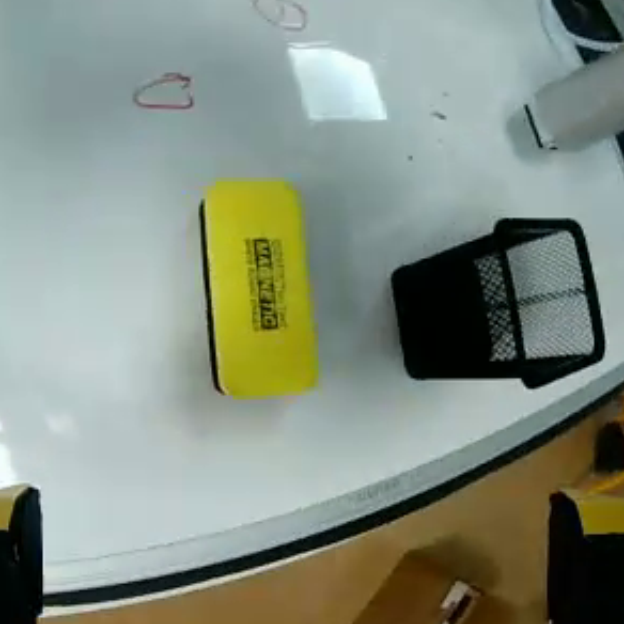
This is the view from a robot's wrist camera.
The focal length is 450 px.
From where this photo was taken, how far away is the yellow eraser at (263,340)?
From where the picture was taken, the yellow eraser at (263,340) is about 21.6 centimeters away.
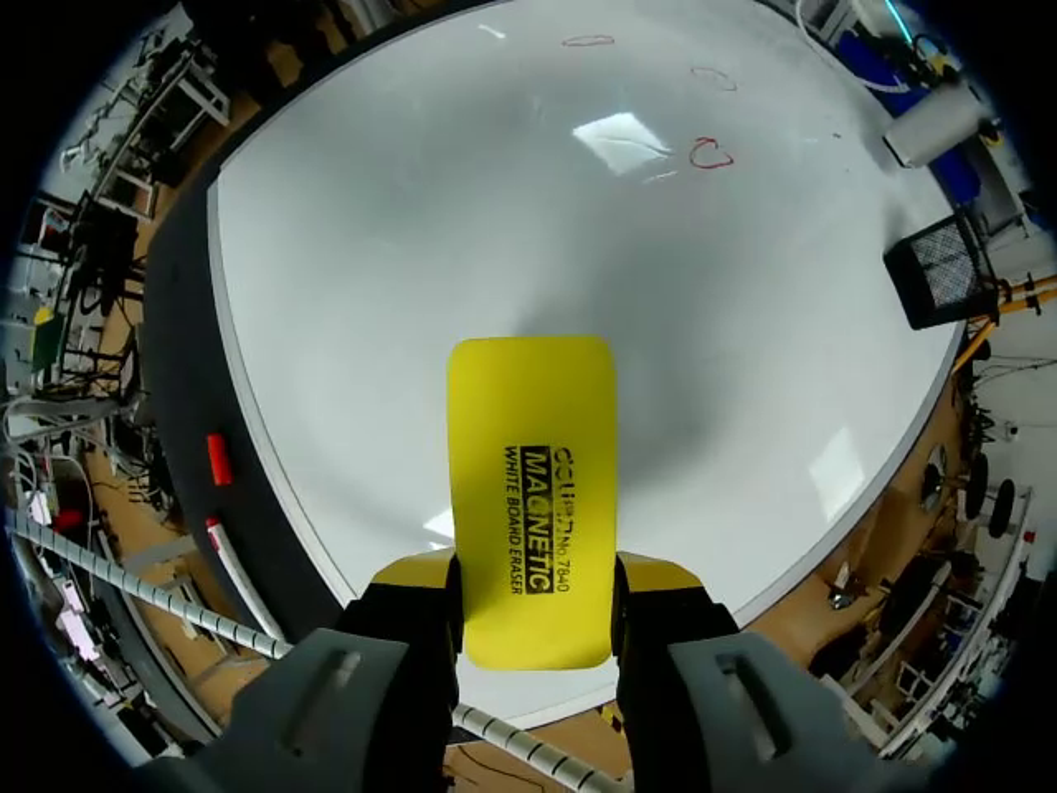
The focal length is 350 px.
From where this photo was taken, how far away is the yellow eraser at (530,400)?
From where the picture was taken, the yellow eraser at (530,400) is about 8.9 centimeters away.
